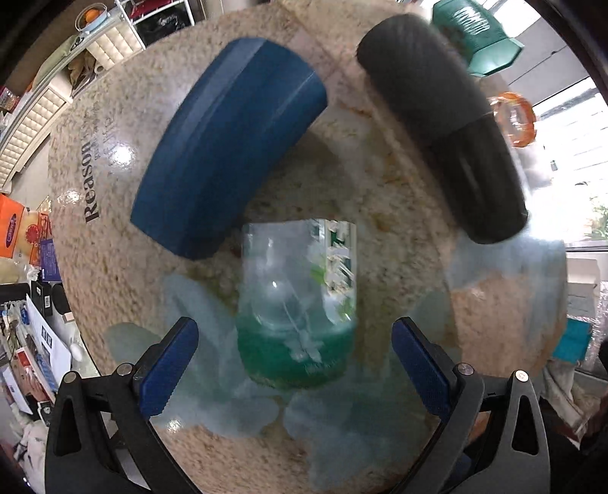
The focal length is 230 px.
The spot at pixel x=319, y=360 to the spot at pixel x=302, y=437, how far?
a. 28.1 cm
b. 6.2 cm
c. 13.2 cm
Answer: c
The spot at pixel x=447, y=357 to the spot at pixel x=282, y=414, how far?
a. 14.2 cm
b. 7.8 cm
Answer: a
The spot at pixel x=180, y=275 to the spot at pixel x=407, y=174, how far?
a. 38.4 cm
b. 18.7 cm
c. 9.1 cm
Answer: b
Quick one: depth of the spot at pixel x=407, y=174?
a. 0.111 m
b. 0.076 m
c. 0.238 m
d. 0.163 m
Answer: d
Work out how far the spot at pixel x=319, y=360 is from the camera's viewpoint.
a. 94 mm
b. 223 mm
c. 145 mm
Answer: a
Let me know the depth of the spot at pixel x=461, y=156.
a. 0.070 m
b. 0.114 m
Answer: b
